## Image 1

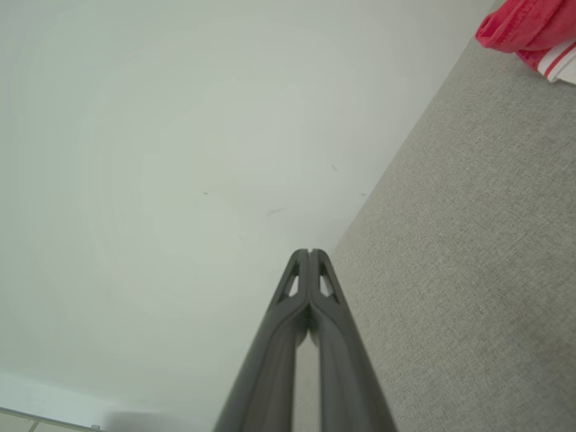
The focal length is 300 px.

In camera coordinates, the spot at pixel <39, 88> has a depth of 45.4 centimeters.
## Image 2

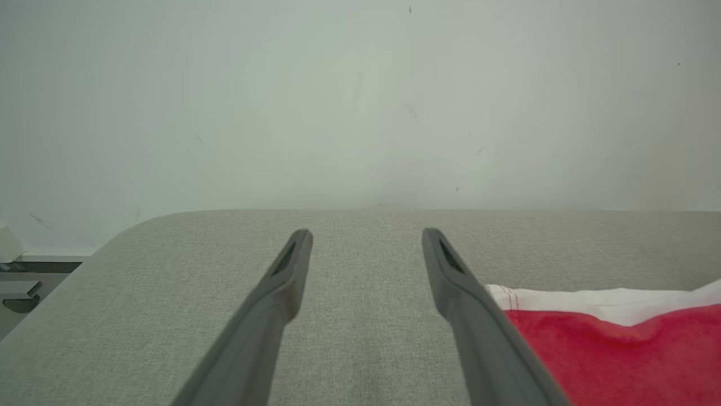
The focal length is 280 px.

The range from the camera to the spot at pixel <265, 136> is 54.8 centimeters.
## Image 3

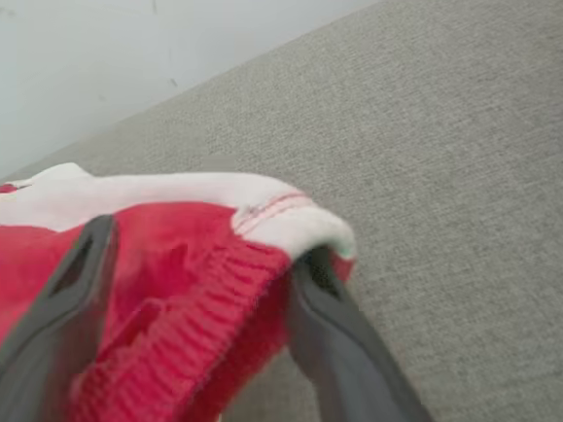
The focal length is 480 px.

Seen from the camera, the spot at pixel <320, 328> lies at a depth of 8.1 centimeters.
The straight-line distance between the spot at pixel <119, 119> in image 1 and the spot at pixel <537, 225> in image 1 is 52.9 centimeters.
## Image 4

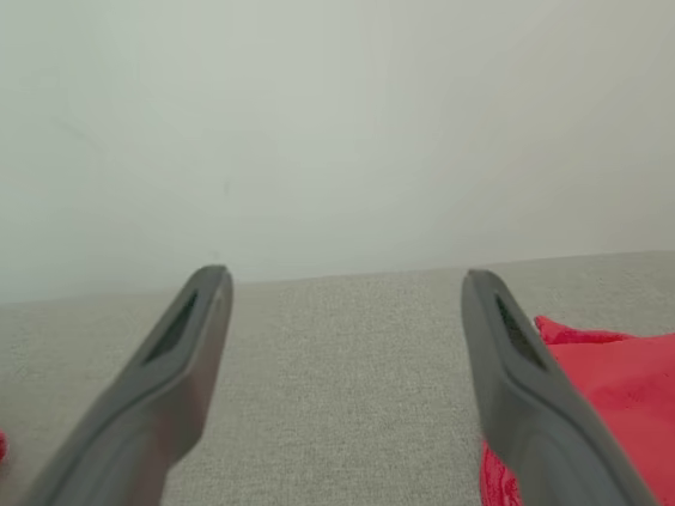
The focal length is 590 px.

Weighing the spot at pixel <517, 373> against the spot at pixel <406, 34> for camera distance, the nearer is the spot at pixel <517, 373>.
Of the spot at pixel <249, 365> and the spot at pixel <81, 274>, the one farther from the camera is the spot at pixel <81, 274>.
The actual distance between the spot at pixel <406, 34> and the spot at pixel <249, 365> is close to 41.9 centimeters.
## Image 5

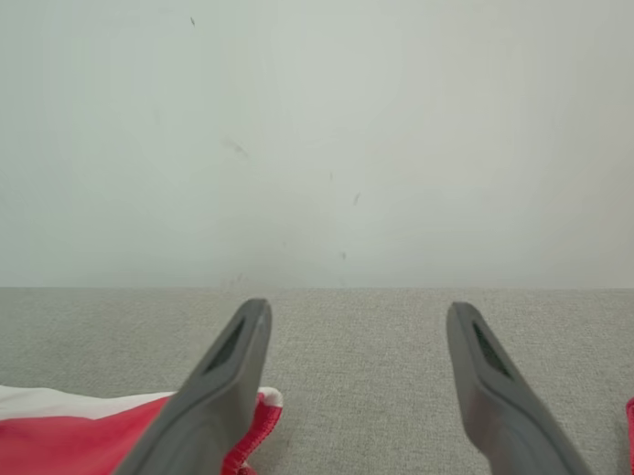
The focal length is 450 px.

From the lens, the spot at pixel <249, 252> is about 71.6 centimeters away.
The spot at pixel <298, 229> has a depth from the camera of 67.8 centimeters.
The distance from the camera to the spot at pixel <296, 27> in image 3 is 55.0 centimeters.
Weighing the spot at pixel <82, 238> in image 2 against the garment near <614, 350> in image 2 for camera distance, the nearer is the garment near <614, 350> in image 2.
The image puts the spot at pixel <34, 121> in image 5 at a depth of 68.9 centimeters.
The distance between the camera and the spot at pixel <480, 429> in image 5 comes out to 7.9 centimeters.
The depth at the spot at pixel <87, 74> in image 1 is 44.5 centimeters.
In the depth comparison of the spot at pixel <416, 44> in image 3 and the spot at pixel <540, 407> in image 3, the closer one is the spot at pixel <540, 407> in image 3.
